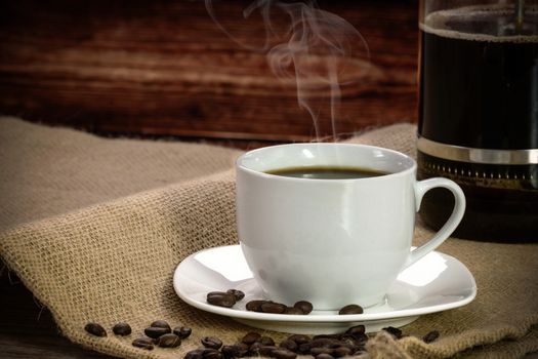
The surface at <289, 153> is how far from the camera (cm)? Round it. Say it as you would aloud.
Seventy-four centimetres
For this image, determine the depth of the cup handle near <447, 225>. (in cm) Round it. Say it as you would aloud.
Seventy-two centimetres
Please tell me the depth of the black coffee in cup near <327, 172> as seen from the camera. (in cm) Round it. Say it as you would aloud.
Seventy-four centimetres
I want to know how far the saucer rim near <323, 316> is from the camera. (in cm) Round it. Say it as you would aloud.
Sixty-seven centimetres
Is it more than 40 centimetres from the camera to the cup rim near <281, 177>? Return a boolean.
True
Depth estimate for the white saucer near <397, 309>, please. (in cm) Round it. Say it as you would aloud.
Seventy centimetres
